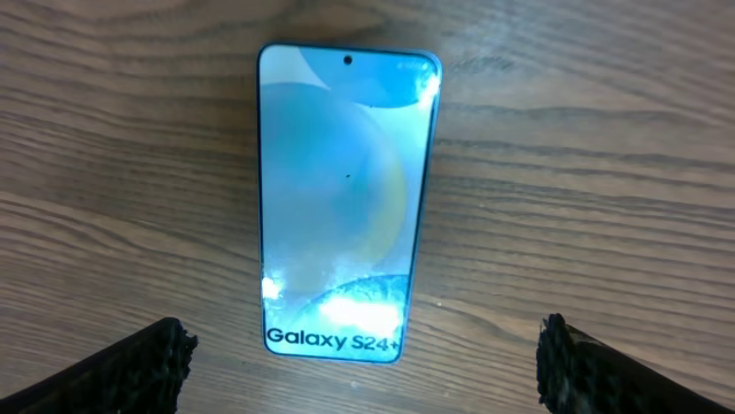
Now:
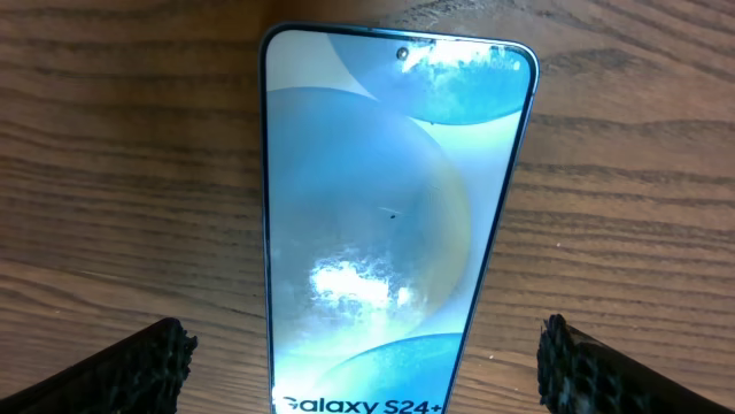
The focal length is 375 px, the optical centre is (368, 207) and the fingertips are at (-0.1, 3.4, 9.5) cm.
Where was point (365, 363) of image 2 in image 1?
[335, 300]
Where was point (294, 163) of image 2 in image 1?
[278, 136]
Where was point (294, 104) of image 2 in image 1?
[278, 94]
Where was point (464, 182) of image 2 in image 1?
[397, 150]
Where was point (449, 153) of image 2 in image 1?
[384, 128]
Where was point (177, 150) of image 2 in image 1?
[202, 128]
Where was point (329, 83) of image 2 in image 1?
[301, 79]
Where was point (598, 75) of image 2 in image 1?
[492, 75]
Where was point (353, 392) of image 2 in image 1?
[326, 327]
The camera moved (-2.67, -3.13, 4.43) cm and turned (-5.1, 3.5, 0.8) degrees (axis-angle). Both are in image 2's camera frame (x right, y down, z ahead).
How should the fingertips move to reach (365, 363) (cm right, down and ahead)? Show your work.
Match in image 1: (335, 300)
Lens distortion: small
With the camera's turn undone = (335, 300) rotated by (5.1, -3.5, -0.8) degrees = (314, 266)
Disparity in y = 266 - 363 = -97 px
Pixels from centre = 266 - 207 = 59 px
Depth = (focal length * move down - pixels from centre * move ahead) / disparity = (375 * (-3.13) - 59 * 4.43) / (-97) = (-1173.75 - 261.37) / (-97) = -1435.12 / (-97) = 14.8 cm
Right of the camera = (x - centre x) * depth / focal length = (365 - 368) * 14.8 / 375 = -0.1 cm
Down from the camera = (y - centre y) * depth / focal length = (363 - 207) * 14.8 / 375 = 6.2 cm
From the fingertips = (right, down, depth) - fingertips = (-0.1, 6.2, 14.8) - (-0.1, 3.4, 9.5) = (0.0, 2.8, 5.3) cm
Would the fingertips close on that exact spot? no
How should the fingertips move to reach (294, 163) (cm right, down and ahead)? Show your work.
Match in image 1: (278, 136)
Lens distortion: small
With the camera's turn undone = (278, 136) rotated by (5.1, -3.5, -0.8) degrees = (250, 101)
Disparity in y = 101 - 163 = -62 px
Pixels from centre = 101 - 207 = -106 px
Depth = (focal length * move down - pixels from centre * move ahead) / disparity = (375 * (-3.13) - (-106) * 4.43) / (-62) = (-1173.75 - (-469.58)) / (-62) = -704.17 / (-62) = 11.4 cm
Right of the camera = (x - centre x) * depth / focal length = (294 - 368) * 11.4 / 375 = -2.2 cm
Down from the camera = (y - centre y) * depth / focal length = (163 - 207) * 11.4 / 375 = -1.3 cm
From the fingertips = (right, down, depth) - fingertips = (-2.2, -1.3, 11.4) - (-0.1, 3.4, 9.5) = (-2.1, -4.7, 1.9) cm
Would the fingertips close on that exact spot? no
